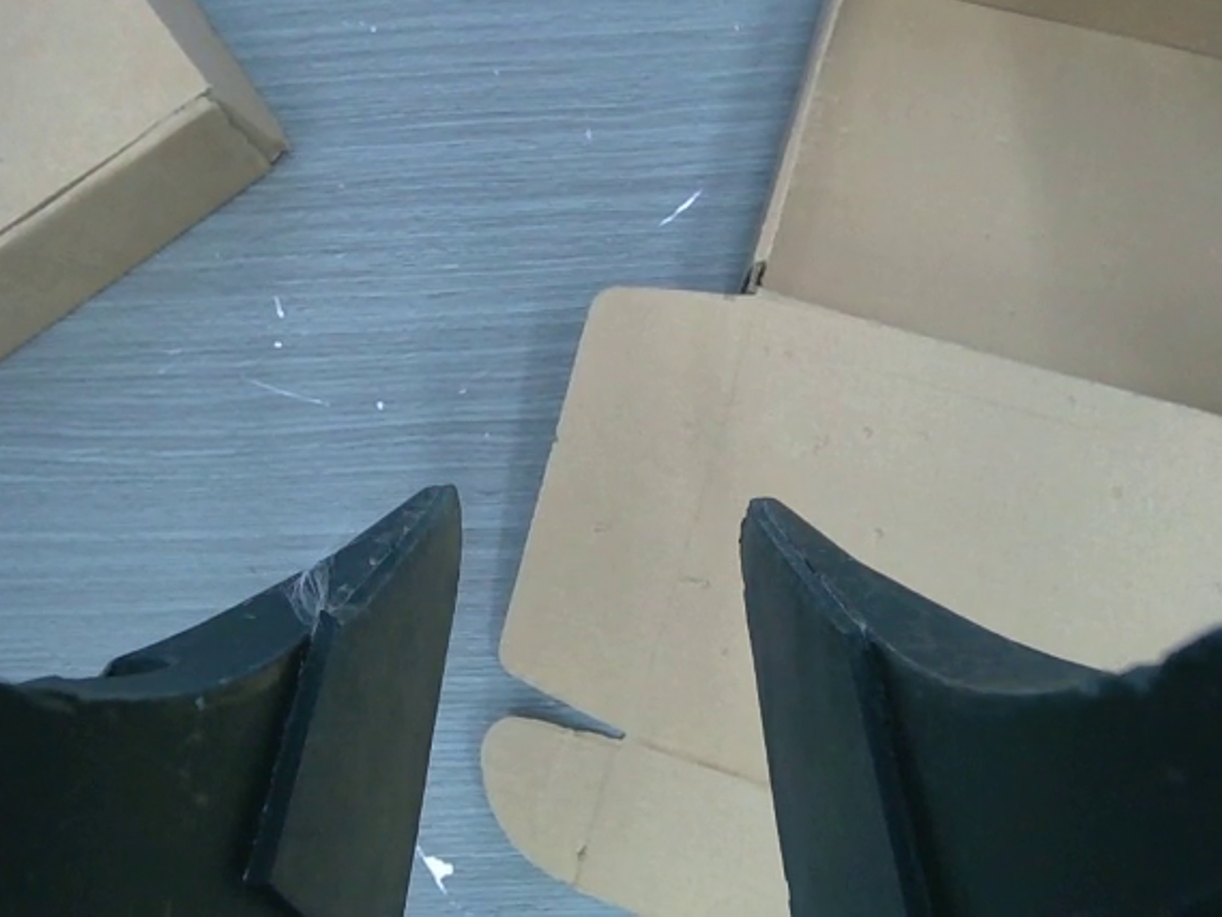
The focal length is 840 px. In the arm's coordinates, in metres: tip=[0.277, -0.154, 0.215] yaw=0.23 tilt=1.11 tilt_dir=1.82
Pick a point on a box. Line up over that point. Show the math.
Box: pixel (91, 117)
Going straight down, the gripper lands at: (610, 556)
Error right in the image ≈ -0.209 m
Error up in the image ≈ 0.170 m
Image right, in the arm's axes = (cos(yaw), sin(yaw)) = (cos(0.23), sin(0.23)) = (0.974, 0.228)
Image up, in the arm's axes = (-sin(yaw), cos(yaw)) = (-0.228, 0.974)
Move = error right × image right + error up × image up = -0.209 × (0.974, 0.228) + 0.170 × (-0.228, 0.974) = (-0.242, 0.118) m
New position = tip + move = (0.277, -0.154) + (-0.242, 0.118) = (0.035, -0.036) m
Length of the move = √((-0.242)² + 0.118²) = 0.269 m
Lined up before moving (within 0.02 m)? 0.269 ≥ 0.02, so no
